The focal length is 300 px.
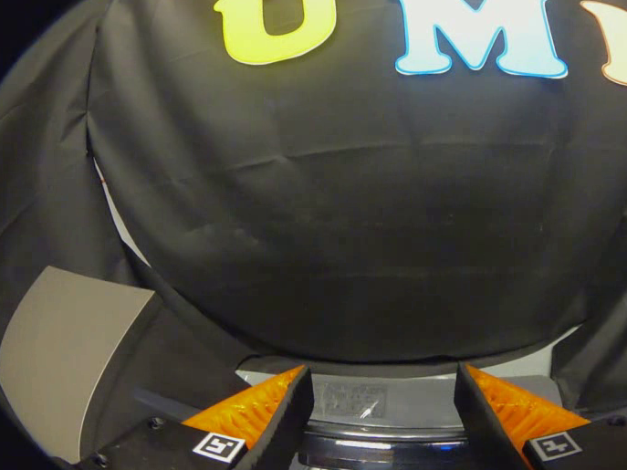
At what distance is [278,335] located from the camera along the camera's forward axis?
1.027m

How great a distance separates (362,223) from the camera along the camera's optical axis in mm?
729

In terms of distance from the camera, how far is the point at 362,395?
1.026ft

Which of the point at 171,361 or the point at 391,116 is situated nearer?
the point at 171,361

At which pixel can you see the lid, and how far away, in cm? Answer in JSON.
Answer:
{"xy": [382, 400], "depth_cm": 29.8}

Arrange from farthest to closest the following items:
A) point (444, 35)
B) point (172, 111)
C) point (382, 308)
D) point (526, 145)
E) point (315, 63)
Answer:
1. point (382, 308)
2. point (172, 111)
3. point (315, 63)
4. point (526, 145)
5. point (444, 35)

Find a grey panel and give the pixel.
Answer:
(62, 354)

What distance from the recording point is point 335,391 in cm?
33.1

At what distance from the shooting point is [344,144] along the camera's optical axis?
0.645 m

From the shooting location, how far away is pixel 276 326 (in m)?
1.003

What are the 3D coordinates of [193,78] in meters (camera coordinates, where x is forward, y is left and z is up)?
(0.629, 0.342, 0.460)

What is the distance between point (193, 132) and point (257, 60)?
10.35 inches

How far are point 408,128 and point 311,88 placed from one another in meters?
0.241

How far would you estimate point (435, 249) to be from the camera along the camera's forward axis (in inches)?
27.58

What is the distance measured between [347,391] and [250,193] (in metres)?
0.600

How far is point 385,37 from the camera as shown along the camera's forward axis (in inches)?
18.99

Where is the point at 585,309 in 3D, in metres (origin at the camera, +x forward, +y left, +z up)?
(0.658, -0.887, -0.279)

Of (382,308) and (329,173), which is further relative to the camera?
(382,308)

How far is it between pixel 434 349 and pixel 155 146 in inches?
45.46
